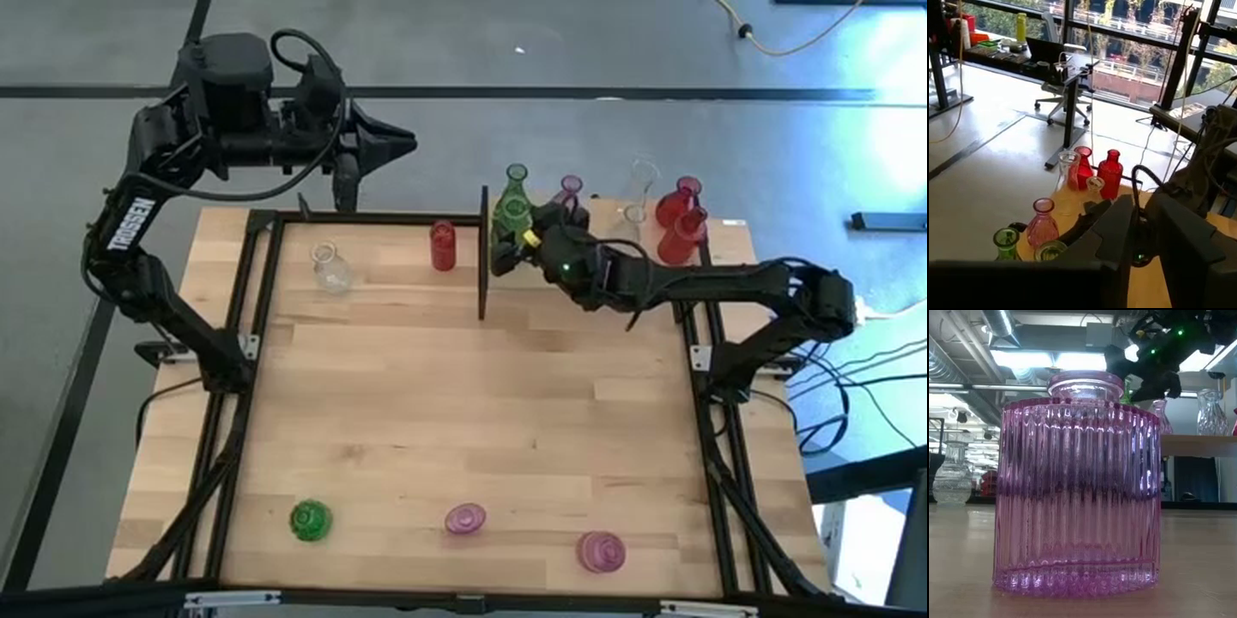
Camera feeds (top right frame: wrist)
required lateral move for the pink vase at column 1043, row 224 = left
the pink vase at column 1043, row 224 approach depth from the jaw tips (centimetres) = 33.6
